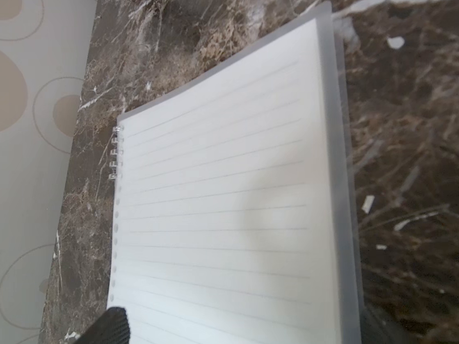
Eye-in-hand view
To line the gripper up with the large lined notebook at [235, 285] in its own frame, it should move 0.003 m left and 0.022 m down.
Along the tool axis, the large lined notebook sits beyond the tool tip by 0.034 m.
